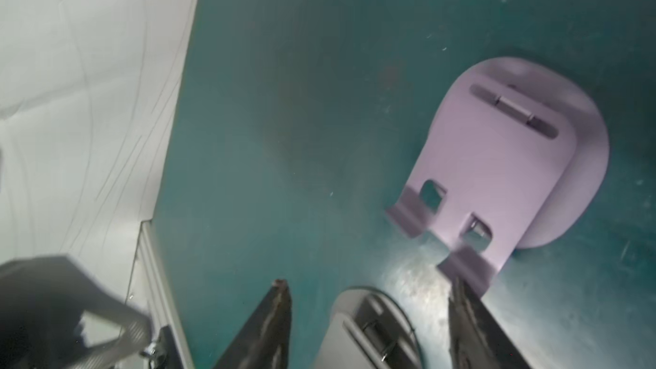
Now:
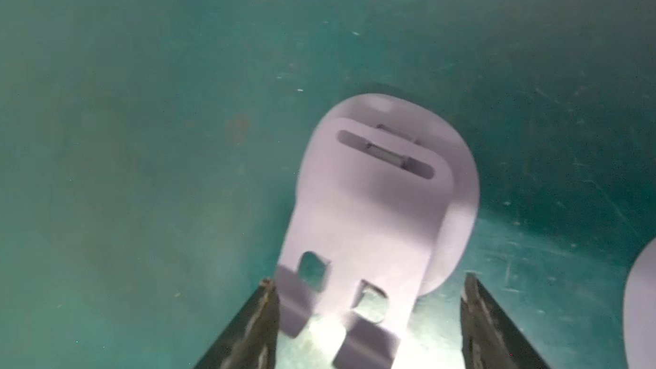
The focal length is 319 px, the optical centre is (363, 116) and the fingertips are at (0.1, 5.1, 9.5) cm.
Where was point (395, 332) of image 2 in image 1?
[493, 263]
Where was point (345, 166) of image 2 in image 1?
[473, 115]
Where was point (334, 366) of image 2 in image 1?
[438, 268]
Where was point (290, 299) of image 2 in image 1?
[412, 213]
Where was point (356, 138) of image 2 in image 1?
[487, 92]
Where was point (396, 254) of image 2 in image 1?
[507, 200]
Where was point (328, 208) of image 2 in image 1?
[452, 148]
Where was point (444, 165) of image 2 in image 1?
[569, 129]
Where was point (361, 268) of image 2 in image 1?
[474, 204]
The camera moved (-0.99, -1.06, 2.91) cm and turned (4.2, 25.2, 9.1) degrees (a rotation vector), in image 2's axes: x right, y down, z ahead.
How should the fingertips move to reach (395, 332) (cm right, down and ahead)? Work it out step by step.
Same point in image 1: (493, 263)
Lens distortion: small
Without the rotation = (493, 263) rotated by (-4.2, -25.2, -9.1) degrees = (370, 267)
Shift in y = 267 - 332 = -65 px
Pixels from centre = 267 - 116 = 151 px
Depth = (focal length · move down - pixels from centre · move ahead) / shift = (319 · (-1.06) - 151 · 2.91) / (-65) = (-338.14 - 439.41) / (-65) = -777.55 / (-65) = 12.0 cm
Right of the camera ≈ 1.2 cm
Down from the camera ≈ 7.6 cm
From the fingertips = (right, down, depth) - fingertips = (1.2, 7.6, 12.0) - (0.1, 5.1, 9.5) = (1.1, 2.5, 2.5) cm
Would closing now pinch that exact spot? no
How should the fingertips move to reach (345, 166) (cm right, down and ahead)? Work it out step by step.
Same point in image 1: (473, 115)
Lens distortion: small, but non-square pixels can throw off triangulation
Depth by eye ≈ 13.2 cm
Right of the camera ≈ -0.8 cm
Down from the camera ≈ 1.9 cm
From the fingertips = (right, down, depth) - fingertips = (-0.8, 1.9, 13.2) - (0.1, 5.1, 9.5) = (-0.9, -3.2, 3.7) cm
Would closing now pinch that exact spot? no
